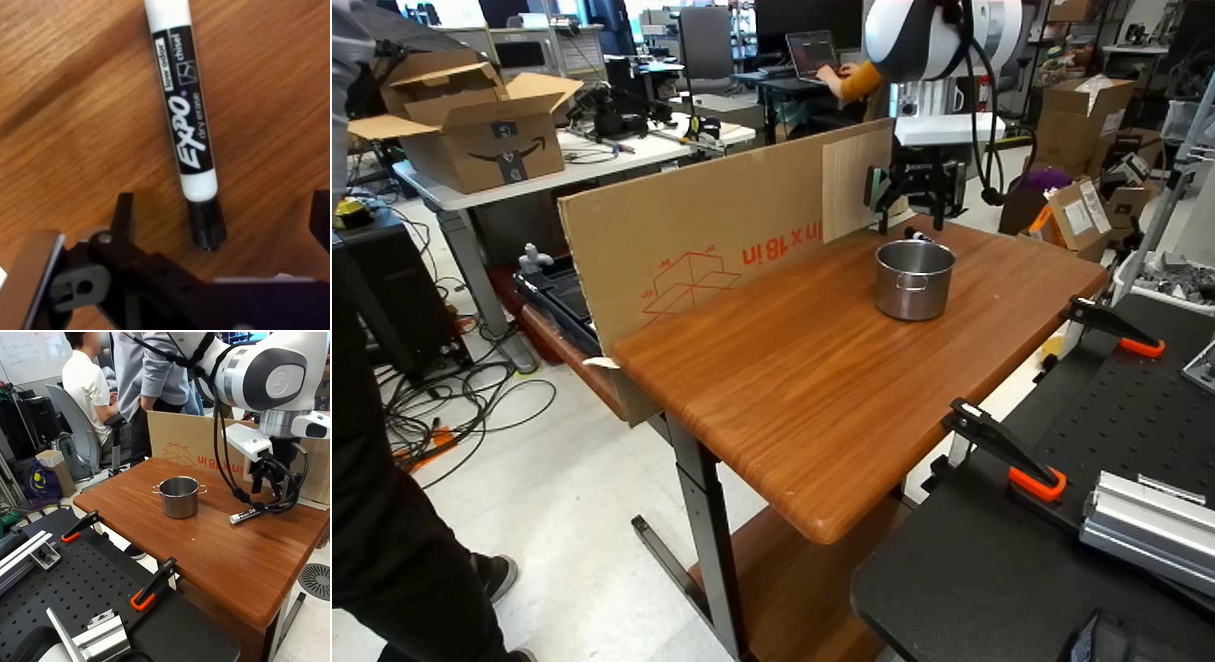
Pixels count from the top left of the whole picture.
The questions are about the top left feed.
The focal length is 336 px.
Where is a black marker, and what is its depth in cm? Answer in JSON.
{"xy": [189, 124], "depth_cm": 14.5}
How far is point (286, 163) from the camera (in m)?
0.16
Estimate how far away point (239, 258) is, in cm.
17.5
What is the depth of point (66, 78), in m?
0.15
